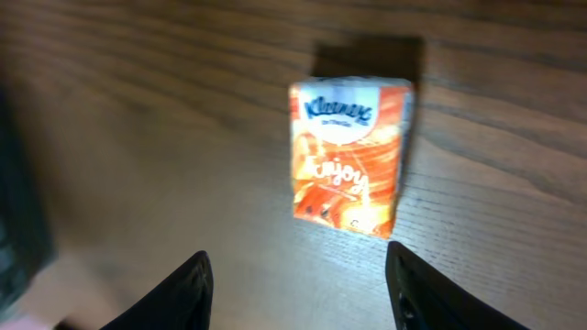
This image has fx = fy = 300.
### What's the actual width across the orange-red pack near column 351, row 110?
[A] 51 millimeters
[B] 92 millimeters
A

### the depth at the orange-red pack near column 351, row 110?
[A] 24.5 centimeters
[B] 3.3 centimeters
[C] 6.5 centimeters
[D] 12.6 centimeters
D

